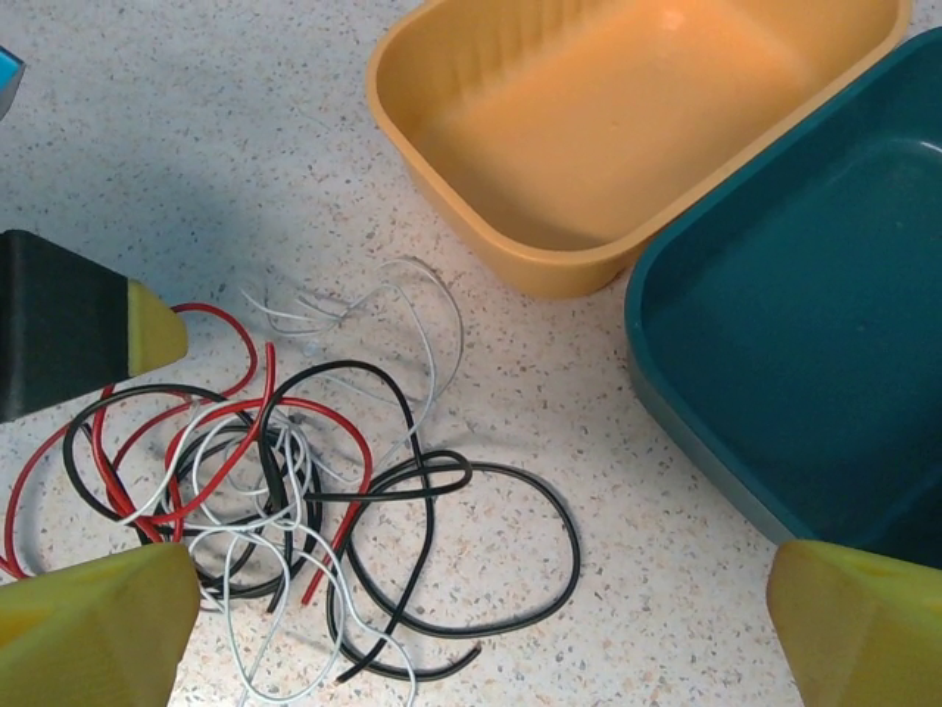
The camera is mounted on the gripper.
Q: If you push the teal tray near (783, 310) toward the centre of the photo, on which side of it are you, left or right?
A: right
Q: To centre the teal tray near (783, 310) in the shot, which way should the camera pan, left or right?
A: right
